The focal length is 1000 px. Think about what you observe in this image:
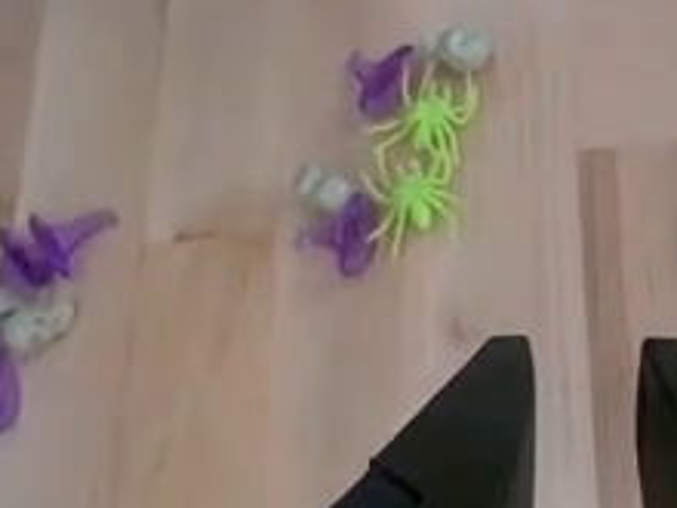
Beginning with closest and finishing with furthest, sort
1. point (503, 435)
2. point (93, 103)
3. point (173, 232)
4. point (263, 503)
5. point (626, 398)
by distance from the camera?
point (503, 435), point (626, 398), point (263, 503), point (173, 232), point (93, 103)

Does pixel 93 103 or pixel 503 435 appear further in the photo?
pixel 93 103

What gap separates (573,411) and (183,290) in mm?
119

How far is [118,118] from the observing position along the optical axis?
1.075 feet

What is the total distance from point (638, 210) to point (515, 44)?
6.4 centimetres

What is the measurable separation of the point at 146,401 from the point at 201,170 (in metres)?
0.07

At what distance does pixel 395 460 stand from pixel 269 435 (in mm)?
201

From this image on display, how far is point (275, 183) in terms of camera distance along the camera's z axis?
298mm

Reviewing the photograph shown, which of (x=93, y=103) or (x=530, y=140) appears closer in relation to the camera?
(x=530, y=140)

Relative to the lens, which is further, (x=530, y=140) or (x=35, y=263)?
(x=35, y=263)

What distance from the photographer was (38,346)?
0.31m

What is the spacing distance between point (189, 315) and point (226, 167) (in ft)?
0.15

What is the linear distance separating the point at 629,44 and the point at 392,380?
4.47 inches

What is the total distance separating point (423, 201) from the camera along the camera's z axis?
276 millimetres

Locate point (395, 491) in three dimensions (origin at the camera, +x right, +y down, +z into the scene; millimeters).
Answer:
(4, 17, 71)

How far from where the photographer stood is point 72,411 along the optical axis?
0.979 feet

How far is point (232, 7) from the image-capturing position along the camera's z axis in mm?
326

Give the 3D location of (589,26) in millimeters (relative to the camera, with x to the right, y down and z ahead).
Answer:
(72, -65, 276)

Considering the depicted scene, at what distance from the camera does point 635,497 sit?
0.23 meters

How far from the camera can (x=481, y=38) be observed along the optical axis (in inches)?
11.26

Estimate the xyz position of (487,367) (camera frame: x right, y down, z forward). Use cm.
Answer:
(1.5, 1.1, 9.5)

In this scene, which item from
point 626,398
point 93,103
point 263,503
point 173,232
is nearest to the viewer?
point 626,398

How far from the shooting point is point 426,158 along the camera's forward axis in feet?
0.92
